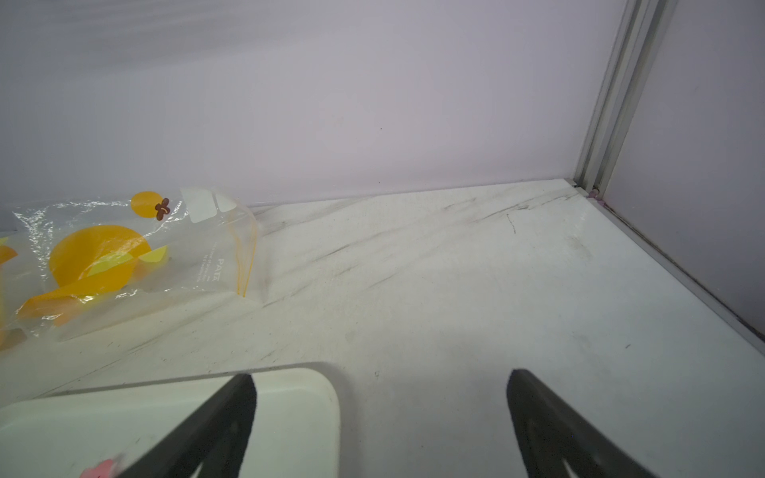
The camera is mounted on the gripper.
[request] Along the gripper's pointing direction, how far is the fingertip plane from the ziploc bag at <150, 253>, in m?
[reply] 0.159 m ahead.
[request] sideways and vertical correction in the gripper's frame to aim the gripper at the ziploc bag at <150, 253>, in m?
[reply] The gripper should go 0.221 m to the left and 0.044 m down.
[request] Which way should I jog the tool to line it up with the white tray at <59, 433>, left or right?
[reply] Easy: left.
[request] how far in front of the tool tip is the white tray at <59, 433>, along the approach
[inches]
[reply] 1.7 in from the fingertips.
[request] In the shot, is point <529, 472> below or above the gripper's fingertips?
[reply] In the shot, point <529, 472> is below the gripper's fingertips.
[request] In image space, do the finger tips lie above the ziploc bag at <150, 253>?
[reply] No.
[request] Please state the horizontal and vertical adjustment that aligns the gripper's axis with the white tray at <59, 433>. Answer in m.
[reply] In the gripper frame, pointing the fingers straight at the white tray at <59, 433> calls for a shift of 0.217 m to the left and 0.108 m down.
